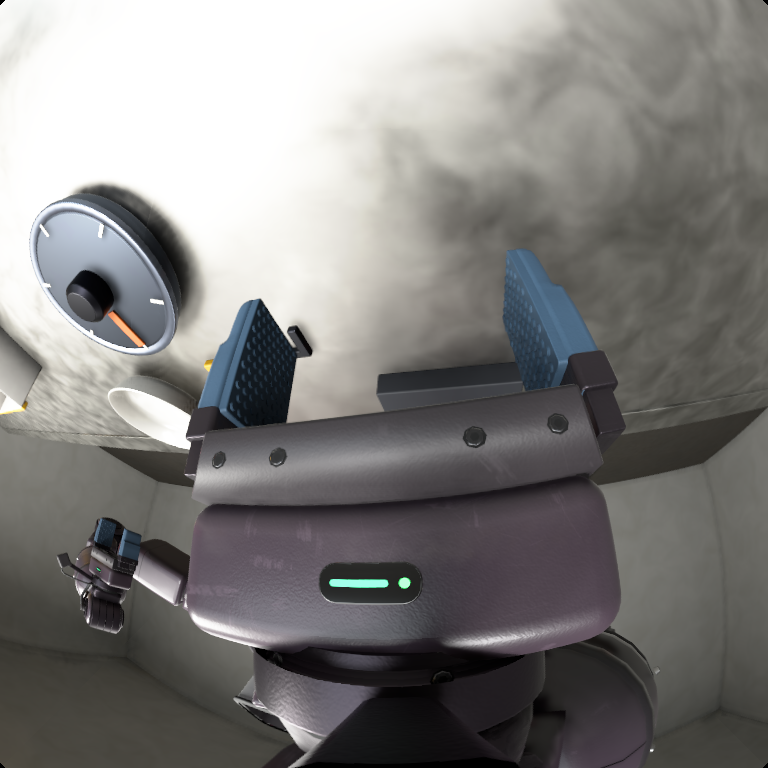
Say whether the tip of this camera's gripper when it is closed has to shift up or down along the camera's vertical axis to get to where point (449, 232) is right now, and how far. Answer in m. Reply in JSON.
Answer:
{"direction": "up", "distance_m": 0.067}

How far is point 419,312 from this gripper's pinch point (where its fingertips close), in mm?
131

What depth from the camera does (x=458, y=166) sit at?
15.4 cm

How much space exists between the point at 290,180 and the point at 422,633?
216 millimetres

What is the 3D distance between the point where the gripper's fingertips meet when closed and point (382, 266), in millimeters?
105

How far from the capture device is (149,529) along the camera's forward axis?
3924 mm

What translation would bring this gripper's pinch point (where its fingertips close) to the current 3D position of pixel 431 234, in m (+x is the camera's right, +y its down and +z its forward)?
(0.029, -0.066, 0.067)

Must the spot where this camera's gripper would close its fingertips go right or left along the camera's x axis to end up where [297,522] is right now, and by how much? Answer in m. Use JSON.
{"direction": "left", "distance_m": 0.019}

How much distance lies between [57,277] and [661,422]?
769 millimetres

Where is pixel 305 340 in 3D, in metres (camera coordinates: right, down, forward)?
(-0.070, -0.039, 0.285)

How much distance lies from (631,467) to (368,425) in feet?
11.582

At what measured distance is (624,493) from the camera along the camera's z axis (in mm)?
2756

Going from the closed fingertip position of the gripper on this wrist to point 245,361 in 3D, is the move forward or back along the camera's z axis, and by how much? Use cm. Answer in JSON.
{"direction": "back", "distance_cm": 2.3}

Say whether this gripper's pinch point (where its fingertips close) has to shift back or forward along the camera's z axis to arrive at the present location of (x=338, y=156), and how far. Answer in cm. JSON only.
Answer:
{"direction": "forward", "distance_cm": 2.6}

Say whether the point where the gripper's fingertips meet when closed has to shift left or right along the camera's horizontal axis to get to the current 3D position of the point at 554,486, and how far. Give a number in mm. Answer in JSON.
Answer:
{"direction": "right", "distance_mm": 31}

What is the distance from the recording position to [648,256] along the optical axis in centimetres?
17.5

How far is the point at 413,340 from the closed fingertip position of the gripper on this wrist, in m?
0.155

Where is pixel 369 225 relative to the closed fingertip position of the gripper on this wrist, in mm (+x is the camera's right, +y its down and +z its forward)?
(-11, -71, 64)

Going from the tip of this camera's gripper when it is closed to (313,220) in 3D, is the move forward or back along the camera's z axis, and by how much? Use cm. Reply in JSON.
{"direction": "forward", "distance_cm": 6.2}

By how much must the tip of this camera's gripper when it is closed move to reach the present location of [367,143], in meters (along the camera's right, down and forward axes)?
(-0.011, -0.102, 0.019)
